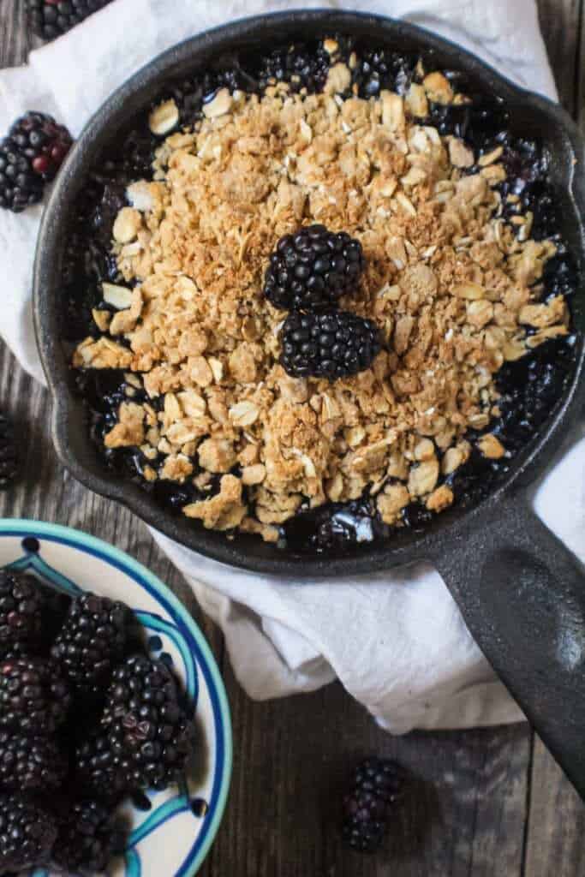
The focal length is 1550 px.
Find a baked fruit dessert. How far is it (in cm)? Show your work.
Location: (319, 295)
Edges: (94, 439), (543, 152)
Apparent span = √((543 - 94)² + (439 - 152)²) = 533 px
Actual span ≈ 15.0 cm
Distance from the camera = focal length × actual span / apparent span = 1550 × 15.0 / 533 = 43.6 cm
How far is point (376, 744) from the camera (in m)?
0.508
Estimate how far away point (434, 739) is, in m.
0.510
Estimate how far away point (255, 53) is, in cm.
44.0
